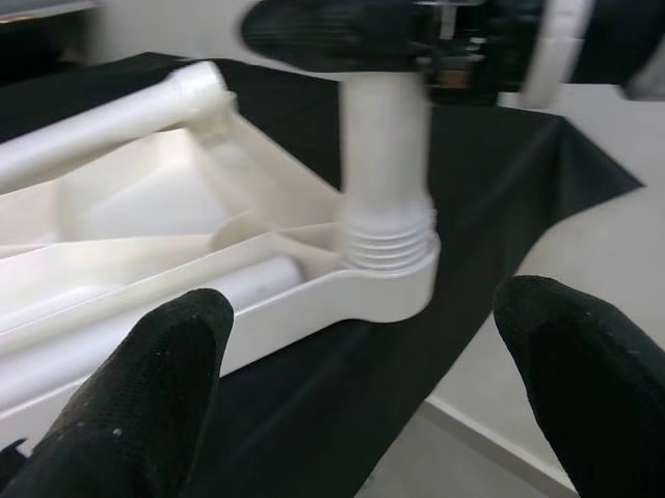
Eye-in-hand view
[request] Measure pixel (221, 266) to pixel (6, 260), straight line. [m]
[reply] 0.132 metres or so.
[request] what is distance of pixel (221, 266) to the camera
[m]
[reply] Pixel (221, 266) sits about 0.239 metres away.
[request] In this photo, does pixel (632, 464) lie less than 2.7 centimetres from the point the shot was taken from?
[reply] nope
